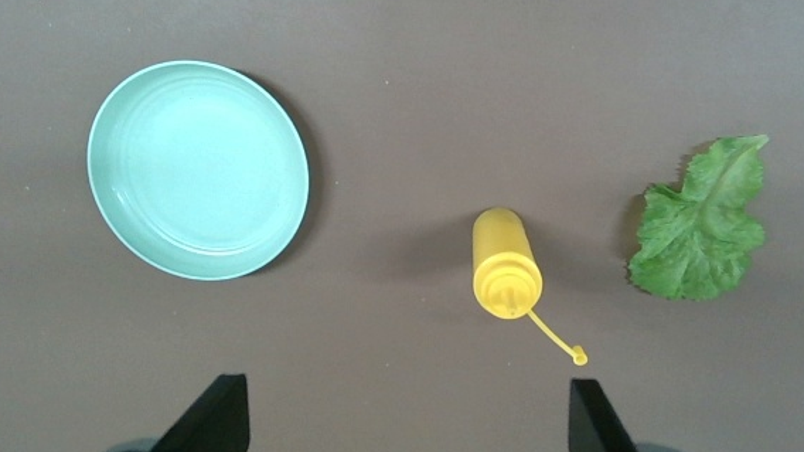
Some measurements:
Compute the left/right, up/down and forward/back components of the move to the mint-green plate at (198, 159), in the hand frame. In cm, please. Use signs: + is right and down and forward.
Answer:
[-21.6, -4.9, 34.6]
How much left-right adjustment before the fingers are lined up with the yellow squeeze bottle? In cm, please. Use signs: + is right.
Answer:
5.1
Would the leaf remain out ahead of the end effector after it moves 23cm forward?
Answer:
yep
